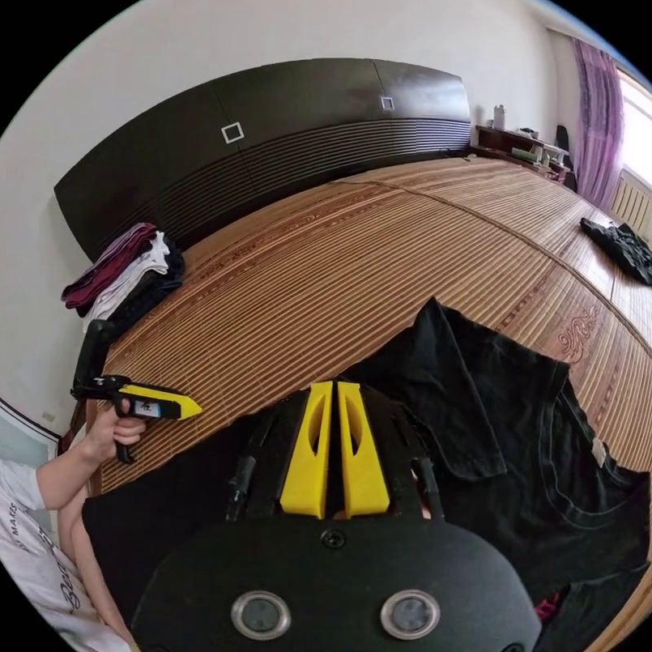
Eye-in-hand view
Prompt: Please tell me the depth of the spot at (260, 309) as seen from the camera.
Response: Approximately 446 millimeters.

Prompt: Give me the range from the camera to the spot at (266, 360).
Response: 361 millimeters.

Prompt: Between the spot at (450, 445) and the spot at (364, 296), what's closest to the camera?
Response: The spot at (450, 445) is closer.

